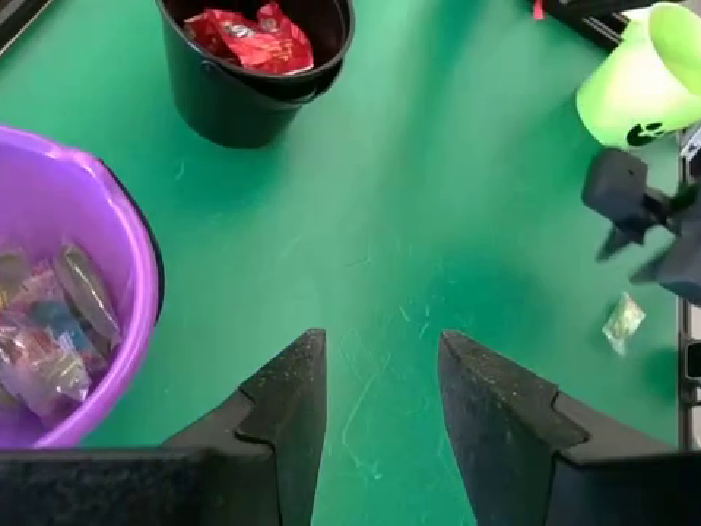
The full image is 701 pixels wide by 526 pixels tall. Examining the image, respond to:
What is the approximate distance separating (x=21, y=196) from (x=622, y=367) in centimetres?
54.2

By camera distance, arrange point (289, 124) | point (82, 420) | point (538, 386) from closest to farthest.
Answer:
point (538, 386)
point (82, 420)
point (289, 124)

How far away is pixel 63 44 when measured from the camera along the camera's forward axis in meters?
0.392

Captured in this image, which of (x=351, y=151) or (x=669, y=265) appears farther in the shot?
(x=351, y=151)

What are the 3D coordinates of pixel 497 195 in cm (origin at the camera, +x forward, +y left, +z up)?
(51.2, -15.7, 7.3)

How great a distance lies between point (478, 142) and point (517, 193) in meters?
0.071

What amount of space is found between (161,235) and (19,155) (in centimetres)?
14.5

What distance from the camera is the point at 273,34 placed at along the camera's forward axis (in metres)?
0.394

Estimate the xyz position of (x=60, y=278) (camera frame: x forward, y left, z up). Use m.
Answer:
(0.285, 0.178, -0.009)

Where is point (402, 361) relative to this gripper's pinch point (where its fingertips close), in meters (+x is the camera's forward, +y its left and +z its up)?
(0.297, -0.036, -0.064)

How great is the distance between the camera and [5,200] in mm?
256

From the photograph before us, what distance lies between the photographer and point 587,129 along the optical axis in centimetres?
60.8

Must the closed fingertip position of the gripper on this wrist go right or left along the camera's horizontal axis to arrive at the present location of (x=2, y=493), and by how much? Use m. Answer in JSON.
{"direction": "left", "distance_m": 0.034}

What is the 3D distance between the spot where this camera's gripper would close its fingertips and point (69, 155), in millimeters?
196

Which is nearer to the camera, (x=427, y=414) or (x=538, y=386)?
(x=538, y=386)

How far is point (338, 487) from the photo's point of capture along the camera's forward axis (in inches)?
13.87

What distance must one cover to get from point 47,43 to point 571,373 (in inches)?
22.04

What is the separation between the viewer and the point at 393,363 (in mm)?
403

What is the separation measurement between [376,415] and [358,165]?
0.231 meters

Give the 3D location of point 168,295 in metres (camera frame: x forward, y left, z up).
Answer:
(0.355, 0.138, -0.025)

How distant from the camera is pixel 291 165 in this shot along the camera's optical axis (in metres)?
0.432

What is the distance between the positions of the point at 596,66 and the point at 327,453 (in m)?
0.631

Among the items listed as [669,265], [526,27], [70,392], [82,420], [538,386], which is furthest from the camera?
[526,27]

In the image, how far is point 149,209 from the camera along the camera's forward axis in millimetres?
372

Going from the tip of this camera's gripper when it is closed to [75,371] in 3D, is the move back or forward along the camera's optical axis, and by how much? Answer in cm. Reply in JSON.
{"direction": "forward", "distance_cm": 15.7}

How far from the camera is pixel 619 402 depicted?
47.8 cm

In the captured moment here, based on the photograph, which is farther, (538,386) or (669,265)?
(669,265)
